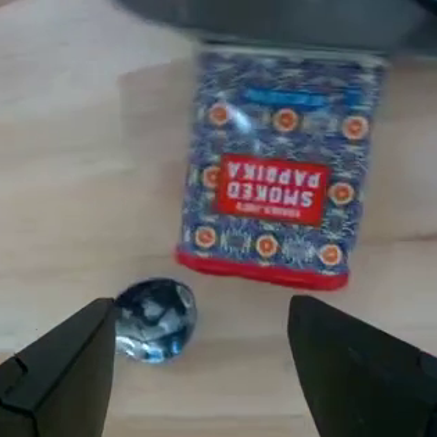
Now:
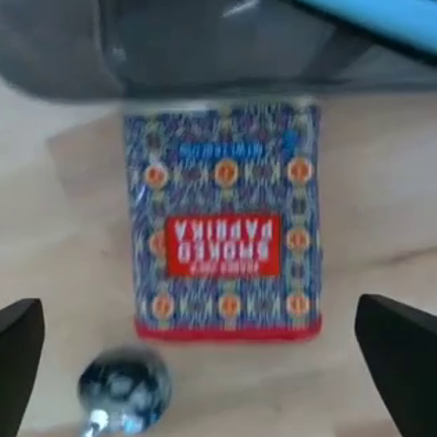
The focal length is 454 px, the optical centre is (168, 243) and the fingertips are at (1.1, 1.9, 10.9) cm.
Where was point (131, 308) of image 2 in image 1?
[173, 239]
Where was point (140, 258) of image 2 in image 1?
[192, 189]
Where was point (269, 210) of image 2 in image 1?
[320, 161]
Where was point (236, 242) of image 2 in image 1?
[283, 187]
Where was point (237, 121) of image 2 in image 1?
[305, 71]
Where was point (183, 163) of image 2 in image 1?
[248, 105]
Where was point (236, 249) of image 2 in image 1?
[282, 193]
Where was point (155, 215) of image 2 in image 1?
[213, 150]
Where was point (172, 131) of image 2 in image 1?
[243, 73]
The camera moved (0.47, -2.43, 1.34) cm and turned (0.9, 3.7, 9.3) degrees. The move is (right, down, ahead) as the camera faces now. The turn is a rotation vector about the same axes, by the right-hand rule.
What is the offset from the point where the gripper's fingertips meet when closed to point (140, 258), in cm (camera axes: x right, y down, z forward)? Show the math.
In image 1: (192, 189)
Lens distortion: small
Corrected for the turn = (192, 189) rotated by (-0.9, -3.7, -9.3) degrees = (154, 195)
Shift in y = 195 - 258 = -63 px
Pixels from centre = 195 - 243 = -48 px
Depth = (focal length * move down - pixels from centre * move ahead) / shift = (454 * (-2.43) - (-48) * 1.34) / (-63) = (-1103.22 - (-64.32)) / (-63) = -1038.9 / (-63) = 16.5 cm
Right of the camera = (x - centre x) * depth / focal length = (140 - 168) * 16.5 / 454 = -1.0 cm
Down from the camera = (y - centre y) * depth / focal length = (258 - 243) * 16.5 / 454 = 0.5 cm
From the fingertips = (right, down, depth) - fingertips = (-1.0, 0.5, 16.5) - (1.1, 1.9, 10.9) = (-2.1, -1.4, 5.6) cm
Would the fingertips close on that exact spot? no
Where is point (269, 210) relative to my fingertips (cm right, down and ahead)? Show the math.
In image 1: (320, 161)
Lens distortion: small
Corrected for the turn = (320, 161) rotated by (-0.9, -3.7, -9.3) degrees = (274, 149)
Shift in y = 149 - 210 = -61 px
Pixels from centre = 149 - 243 = -94 px
Depth = (focal length * move down - pixels from centre * move ahead) / shift = (454 * (-2.43) - (-94) * 1.34) / (-61) = (-1103.22 - (-125.96)) / (-61) = -977.26 / (-61) = 16.0 cm
Right of the camera = (x - centre x) * depth / focal length = (269 - 168) * 16.0 / 454 = 3.6 cm
Down from the camera = (y - centre y) * depth / focal length = (210 - 243) * 16.0 / 454 = -1.2 cm
From the fingertips = (right, down, depth) - fingertips = (3.6, -1.2, 16.0) - (1.1, 1.9, 10.9) = (2.5, -3.1, 5.1) cm
Would the fingertips close on that exact spot? no
